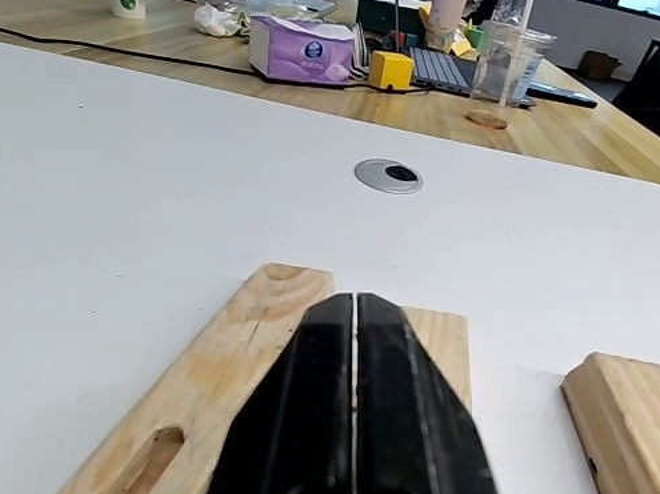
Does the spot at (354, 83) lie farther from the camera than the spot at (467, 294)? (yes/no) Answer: yes
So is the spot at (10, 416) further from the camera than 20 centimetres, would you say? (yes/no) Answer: no
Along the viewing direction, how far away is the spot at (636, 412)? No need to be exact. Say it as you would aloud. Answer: fourteen centimetres
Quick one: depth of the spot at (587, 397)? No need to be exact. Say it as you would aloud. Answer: fifteen centimetres
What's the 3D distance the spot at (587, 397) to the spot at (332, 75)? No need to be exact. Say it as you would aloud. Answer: fifty-one centimetres
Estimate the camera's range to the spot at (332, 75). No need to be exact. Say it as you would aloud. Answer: fifty-six centimetres
